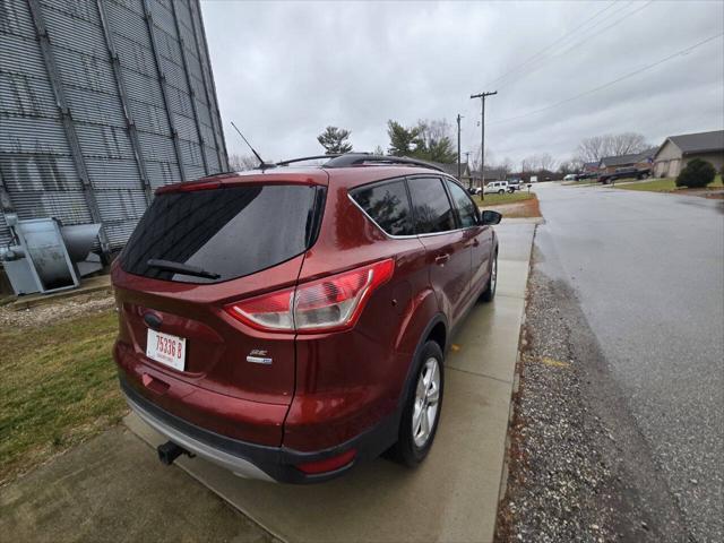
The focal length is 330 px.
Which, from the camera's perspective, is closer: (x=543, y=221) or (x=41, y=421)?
(x=41, y=421)

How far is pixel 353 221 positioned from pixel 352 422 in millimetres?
935

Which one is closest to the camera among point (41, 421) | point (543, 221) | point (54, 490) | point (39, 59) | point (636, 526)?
point (636, 526)

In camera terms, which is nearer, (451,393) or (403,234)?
(403,234)

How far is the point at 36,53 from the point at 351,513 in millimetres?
10323

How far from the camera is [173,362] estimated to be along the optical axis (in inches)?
63.4

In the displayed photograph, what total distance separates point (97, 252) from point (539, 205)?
2334cm

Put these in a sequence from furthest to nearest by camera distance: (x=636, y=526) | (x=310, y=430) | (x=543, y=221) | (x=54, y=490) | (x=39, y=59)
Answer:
(x=543, y=221) → (x=39, y=59) → (x=54, y=490) → (x=636, y=526) → (x=310, y=430)

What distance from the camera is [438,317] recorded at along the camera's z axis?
7.00ft

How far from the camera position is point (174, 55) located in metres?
10.5

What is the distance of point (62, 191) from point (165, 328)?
849cm

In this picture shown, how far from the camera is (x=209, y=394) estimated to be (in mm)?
1486

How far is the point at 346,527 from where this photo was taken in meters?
1.70

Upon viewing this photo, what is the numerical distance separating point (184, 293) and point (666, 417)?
334 centimetres

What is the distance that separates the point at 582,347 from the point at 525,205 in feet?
68.7

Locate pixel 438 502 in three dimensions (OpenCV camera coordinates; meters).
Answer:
(0.42, 1.28, 1.81)

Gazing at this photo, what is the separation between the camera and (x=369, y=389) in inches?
59.7

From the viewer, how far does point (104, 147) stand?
8.06 meters

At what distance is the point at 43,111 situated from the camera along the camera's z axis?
7000 millimetres

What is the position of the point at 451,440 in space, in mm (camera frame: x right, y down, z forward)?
(617, 1161, 2238)

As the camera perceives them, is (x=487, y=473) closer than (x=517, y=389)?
Yes

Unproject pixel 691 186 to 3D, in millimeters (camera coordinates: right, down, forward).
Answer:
(25210, -6530, 24938)

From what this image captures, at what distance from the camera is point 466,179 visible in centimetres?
6869
